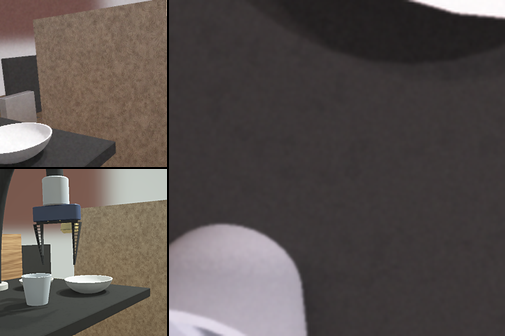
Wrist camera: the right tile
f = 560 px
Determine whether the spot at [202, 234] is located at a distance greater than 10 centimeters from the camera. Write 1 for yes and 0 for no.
1
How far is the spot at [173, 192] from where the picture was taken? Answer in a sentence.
It's roughly 21.1 centimeters from the lens.
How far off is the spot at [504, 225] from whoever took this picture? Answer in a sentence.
The spot at [504, 225] sits about 20.8 centimeters away.
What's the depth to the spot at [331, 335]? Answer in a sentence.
I'd say 22.7 centimeters.
